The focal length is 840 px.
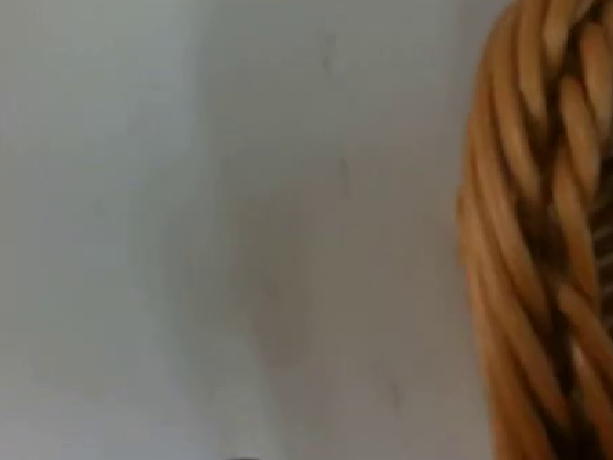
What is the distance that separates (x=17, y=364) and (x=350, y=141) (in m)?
0.077

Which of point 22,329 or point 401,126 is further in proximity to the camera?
point 401,126

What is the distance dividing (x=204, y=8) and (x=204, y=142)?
2.5 cm

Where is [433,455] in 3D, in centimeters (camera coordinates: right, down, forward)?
(2.6, 4.7, 17.4)

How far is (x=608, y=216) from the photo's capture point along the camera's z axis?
0.174 metres

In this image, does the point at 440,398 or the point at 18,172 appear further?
the point at 440,398

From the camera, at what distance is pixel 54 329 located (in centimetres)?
15.4

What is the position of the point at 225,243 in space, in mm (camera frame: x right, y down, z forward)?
(-16, 3, 164)

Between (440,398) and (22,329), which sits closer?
(22,329)

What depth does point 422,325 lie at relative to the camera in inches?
6.85

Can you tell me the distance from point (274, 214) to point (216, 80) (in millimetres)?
28

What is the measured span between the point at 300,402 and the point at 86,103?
0.231 ft

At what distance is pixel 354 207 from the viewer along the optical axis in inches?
6.74

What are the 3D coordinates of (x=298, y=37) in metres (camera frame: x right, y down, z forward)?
(-0.002, -0.038, 0.170)

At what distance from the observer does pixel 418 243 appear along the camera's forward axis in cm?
17.5

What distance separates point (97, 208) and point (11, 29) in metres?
0.035

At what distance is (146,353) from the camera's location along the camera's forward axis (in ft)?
0.519

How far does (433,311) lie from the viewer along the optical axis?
175 millimetres

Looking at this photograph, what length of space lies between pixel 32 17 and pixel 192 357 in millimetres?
69

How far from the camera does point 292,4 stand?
170mm

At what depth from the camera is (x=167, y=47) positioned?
163 millimetres
